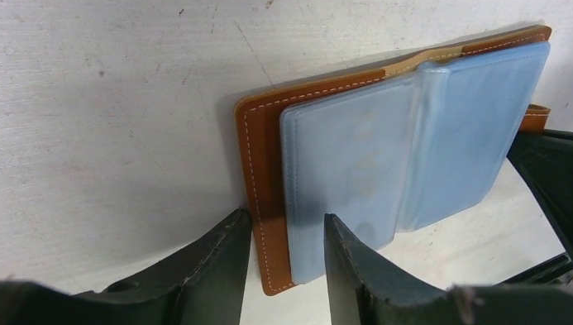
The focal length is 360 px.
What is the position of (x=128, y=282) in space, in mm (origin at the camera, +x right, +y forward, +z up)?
(-34, 76, -26)

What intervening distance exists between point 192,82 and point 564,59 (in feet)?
0.66

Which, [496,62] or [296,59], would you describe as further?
[496,62]

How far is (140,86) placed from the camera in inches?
4.18

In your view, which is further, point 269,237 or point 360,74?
point 269,237

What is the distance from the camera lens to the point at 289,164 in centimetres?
13.7

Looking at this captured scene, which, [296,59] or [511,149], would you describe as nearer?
[296,59]

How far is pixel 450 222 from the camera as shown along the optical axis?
23.6cm

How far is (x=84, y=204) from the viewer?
0.386ft

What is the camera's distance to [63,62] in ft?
0.31

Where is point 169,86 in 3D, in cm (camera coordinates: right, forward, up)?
(-3.5, 11.0, 2.3)

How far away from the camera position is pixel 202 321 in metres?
0.08

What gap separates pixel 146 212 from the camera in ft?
0.42

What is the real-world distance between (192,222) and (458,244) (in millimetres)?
209

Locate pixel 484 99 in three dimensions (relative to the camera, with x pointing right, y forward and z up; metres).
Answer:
(0.090, 0.160, 0.029)

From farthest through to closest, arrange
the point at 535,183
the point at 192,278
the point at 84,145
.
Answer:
the point at 535,183 → the point at 84,145 → the point at 192,278

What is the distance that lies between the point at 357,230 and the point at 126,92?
0.12 m

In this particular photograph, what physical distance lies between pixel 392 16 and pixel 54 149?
119 millimetres

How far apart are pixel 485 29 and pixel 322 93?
3.35 inches

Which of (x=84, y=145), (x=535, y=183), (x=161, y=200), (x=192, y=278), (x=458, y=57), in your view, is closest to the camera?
(x=192, y=278)

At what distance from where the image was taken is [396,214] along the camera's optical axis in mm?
183

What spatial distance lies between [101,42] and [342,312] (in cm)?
9.2

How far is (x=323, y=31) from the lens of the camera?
0.401 feet
